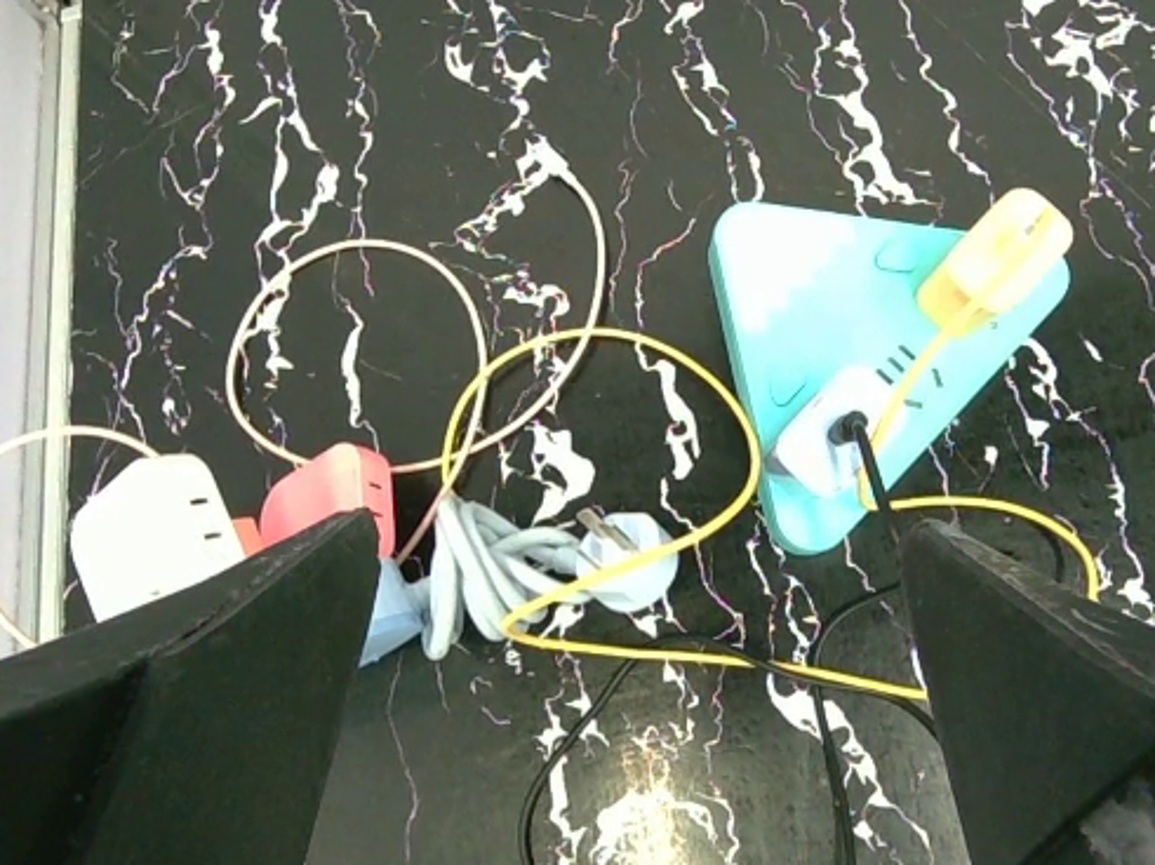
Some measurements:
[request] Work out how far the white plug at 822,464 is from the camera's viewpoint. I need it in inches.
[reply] 11 inches
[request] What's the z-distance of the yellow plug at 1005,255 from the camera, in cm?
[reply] 30 centimetres
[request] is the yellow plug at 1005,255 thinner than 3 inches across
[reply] Yes
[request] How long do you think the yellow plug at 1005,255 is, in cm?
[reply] 5 centimetres
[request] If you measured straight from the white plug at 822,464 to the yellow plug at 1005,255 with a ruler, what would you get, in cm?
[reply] 9 centimetres
